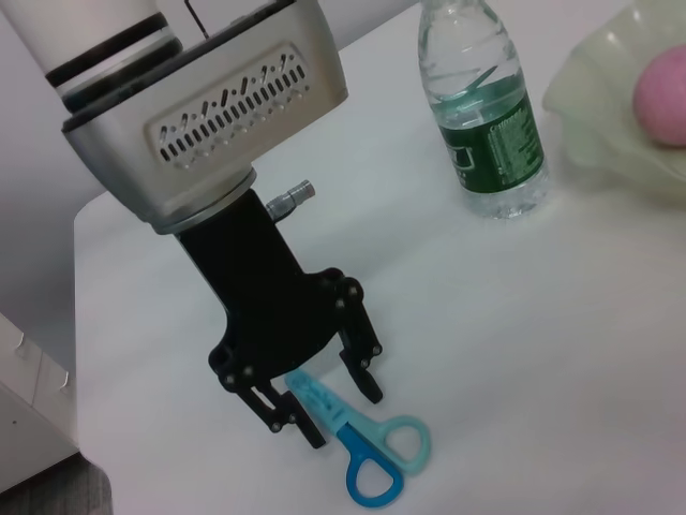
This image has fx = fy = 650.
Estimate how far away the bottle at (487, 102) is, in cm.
39.3
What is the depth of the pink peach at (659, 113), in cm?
40.4
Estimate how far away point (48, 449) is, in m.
1.589
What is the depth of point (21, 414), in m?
1.504
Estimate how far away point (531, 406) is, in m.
0.344
